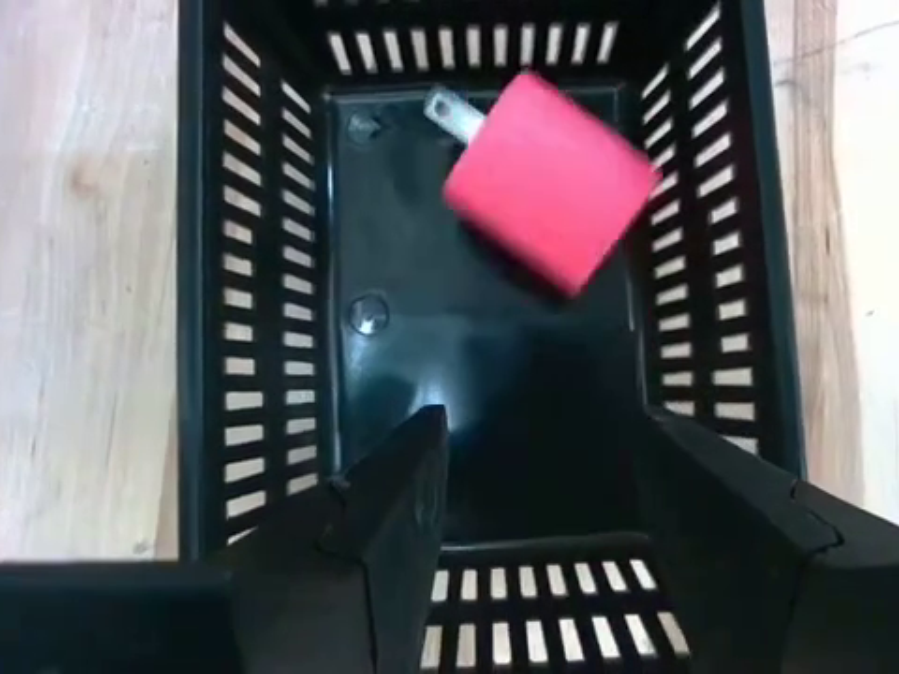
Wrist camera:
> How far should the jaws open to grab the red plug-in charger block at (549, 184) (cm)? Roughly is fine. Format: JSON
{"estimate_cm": 4}
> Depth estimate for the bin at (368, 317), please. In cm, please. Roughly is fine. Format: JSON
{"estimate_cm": 17}
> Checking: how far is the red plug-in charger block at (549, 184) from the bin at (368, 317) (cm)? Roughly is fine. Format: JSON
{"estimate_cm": 6}
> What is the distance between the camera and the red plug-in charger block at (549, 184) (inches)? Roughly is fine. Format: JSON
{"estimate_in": 6}
